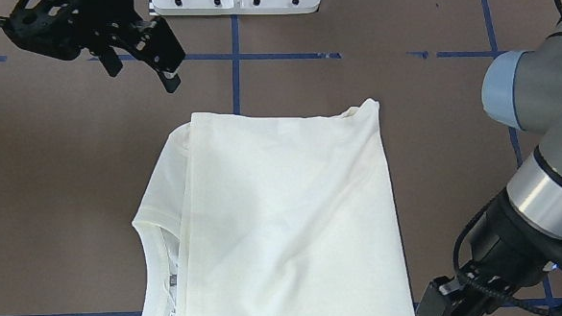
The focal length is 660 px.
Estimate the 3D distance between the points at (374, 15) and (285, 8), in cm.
14.0
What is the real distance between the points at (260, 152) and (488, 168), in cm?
32.3
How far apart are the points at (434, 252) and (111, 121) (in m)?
0.486
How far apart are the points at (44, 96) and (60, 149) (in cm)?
9.6
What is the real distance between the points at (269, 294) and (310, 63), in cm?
37.7
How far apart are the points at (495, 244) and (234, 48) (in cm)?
59.0
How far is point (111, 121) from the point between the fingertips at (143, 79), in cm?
15.5
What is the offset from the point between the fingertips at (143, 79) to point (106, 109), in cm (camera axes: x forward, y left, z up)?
14.2, 8.4, -1.3
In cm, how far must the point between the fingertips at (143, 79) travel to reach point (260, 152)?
18.7
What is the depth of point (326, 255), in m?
0.862
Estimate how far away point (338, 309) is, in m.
0.833
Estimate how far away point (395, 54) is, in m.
1.016
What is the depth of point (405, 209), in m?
0.908
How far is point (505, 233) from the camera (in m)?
0.559
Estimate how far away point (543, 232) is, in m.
0.536
